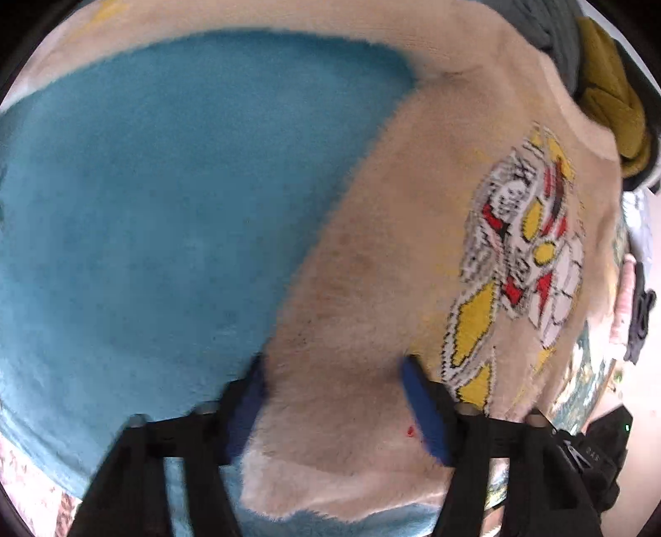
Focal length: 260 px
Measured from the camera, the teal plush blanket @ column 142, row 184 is 3.2 inches away.
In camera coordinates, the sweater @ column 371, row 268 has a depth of 4.2 inches.
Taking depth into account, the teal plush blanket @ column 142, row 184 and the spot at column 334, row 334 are 4.2 inches apart.
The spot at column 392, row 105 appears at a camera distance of 4.2 inches.
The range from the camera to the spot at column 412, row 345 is 4.3 inches.
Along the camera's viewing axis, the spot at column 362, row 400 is 4.2 inches out.
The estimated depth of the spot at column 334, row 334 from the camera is 4.1 inches.
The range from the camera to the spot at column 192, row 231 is 3.6 inches.
